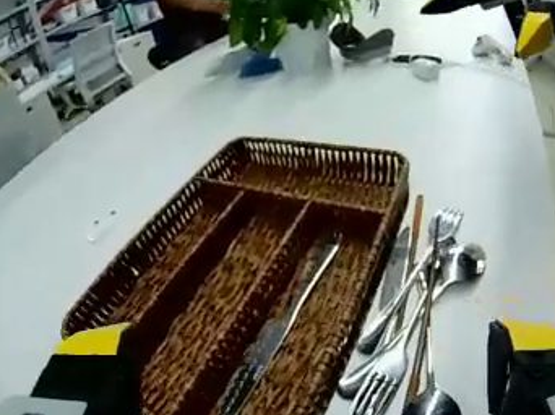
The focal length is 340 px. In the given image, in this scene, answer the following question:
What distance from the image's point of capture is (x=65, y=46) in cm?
400.7

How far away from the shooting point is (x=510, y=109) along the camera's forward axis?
18.85 inches

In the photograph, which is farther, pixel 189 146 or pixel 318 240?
pixel 189 146

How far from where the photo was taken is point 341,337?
0.24 m

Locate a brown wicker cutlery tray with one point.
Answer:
(176, 258)

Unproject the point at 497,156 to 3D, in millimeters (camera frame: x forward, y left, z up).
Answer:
(398, -301, 66)

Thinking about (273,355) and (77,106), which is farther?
(77,106)

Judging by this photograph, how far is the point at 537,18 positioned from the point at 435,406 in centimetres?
29.8

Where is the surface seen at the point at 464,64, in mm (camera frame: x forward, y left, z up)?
(653, -428, 326)

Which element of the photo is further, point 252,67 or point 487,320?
point 252,67

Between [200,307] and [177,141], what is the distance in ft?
1.32

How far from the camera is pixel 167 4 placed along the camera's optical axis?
1.26m

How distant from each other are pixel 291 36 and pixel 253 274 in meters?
0.60

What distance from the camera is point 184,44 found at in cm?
141.6

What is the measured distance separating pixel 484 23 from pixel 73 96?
2.89 metres

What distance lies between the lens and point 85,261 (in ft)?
1.42

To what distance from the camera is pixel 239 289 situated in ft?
1.11

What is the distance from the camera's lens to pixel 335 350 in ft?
0.74
